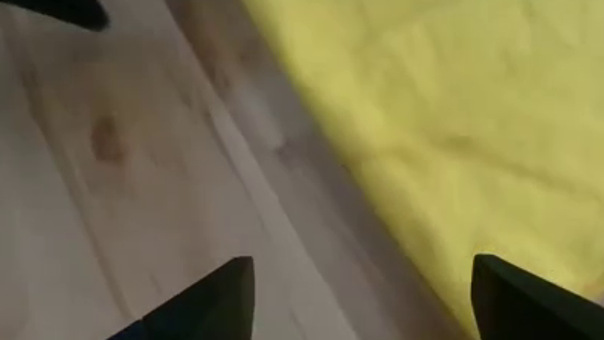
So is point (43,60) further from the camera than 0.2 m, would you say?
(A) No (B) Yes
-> (B)
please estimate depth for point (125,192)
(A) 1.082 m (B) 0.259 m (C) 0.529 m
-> (B)
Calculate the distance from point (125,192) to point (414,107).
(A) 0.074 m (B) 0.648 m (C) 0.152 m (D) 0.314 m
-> (C)
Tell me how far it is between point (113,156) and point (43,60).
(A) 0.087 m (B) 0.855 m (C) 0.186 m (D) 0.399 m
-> (A)
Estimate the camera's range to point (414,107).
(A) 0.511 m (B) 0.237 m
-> (B)
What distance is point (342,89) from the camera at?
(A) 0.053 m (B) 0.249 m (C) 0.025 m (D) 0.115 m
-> (B)
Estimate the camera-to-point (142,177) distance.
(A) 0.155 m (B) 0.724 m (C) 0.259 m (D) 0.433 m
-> (C)
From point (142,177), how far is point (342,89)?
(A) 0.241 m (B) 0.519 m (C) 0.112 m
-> (C)
